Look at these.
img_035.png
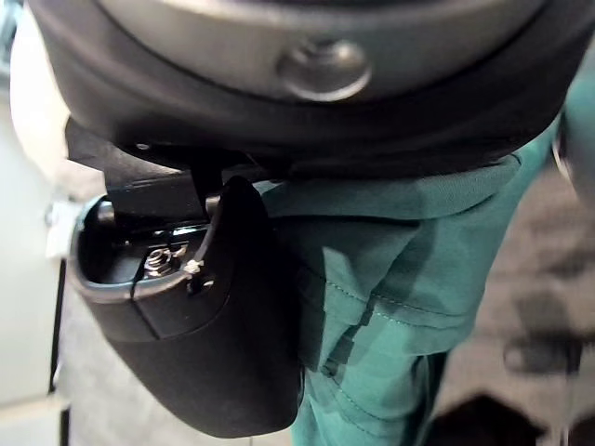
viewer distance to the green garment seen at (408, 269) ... 9.0 centimeters
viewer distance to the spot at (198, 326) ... 6.0 centimeters
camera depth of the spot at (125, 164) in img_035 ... 6.3 centimeters
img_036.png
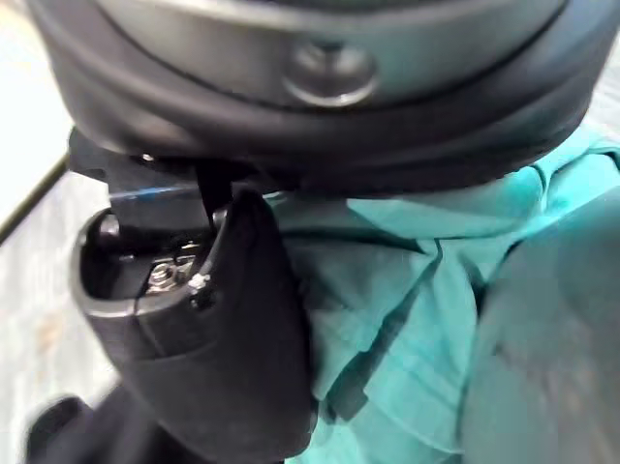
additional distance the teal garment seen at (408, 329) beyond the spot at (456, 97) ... 3.9 centimeters
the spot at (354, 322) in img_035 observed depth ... 9.0 centimeters
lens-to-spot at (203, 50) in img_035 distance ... 4.3 centimeters
